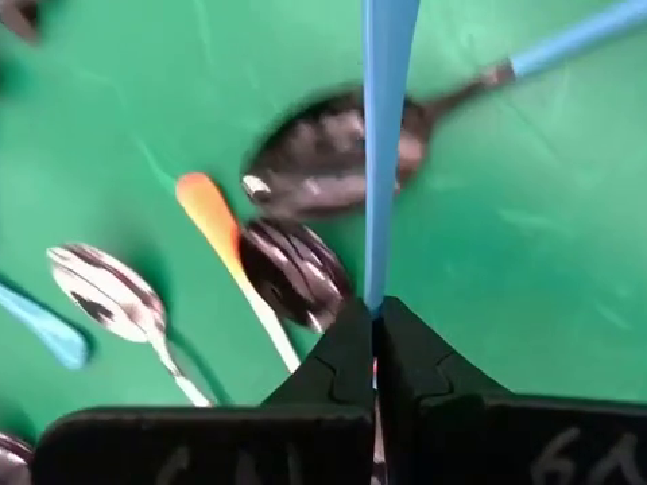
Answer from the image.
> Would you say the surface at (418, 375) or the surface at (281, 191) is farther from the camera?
The surface at (281, 191)
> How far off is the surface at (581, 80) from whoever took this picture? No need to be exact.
Roughly 14 centimeters
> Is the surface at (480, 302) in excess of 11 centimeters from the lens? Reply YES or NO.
YES
